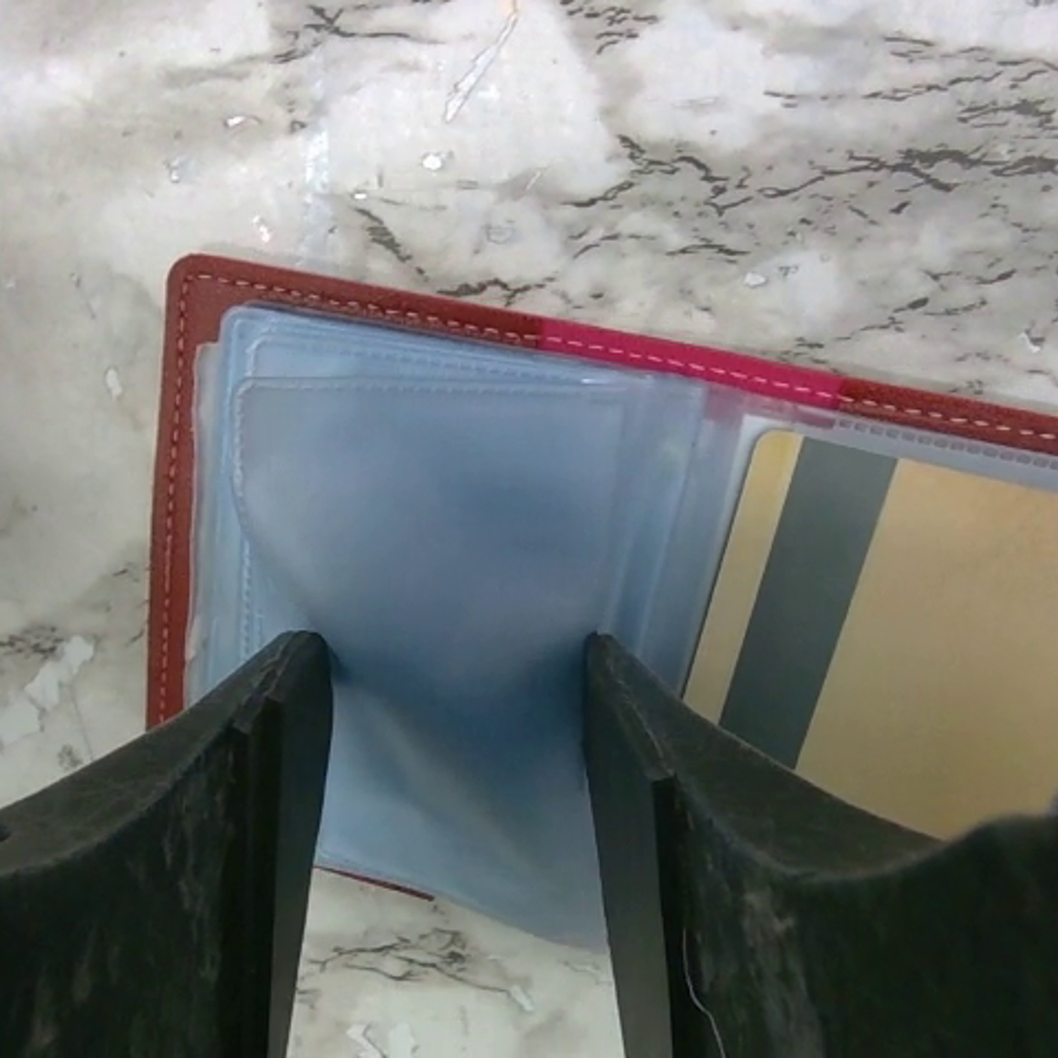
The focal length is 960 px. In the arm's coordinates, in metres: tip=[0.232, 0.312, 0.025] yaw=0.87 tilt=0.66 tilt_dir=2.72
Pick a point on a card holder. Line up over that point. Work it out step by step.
Card holder: pixel (179, 508)
Where the gripper would land: (455, 651)
Error right in the image ~ -0.049 m
Error up in the image ~ 0.020 m
Image right, in the arm's axes = (cos(yaw), sin(yaw)) = (cos(0.87), sin(0.87)) = (0.645, 0.764)
Image up, in the arm's axes = (-sin(yaw), cos(yaw)) = (-0.764, 0.645)
Move = error right * image right + error up * image up = -0.049 * (0.645, 0.764) + 0.020 * (-0.764, 0.645) = (-0.047, -0.025) m
Goal = tip + move = (0.232, 0.312) + (-0.047, -0.025) = (0.185, 0.287) m
Distance to move = sqrt((-0.047)**2 + (-0.025)**2) = 0.053 m
Lined up already (within 0.02 m)? 0.053 >= 0.02, so no
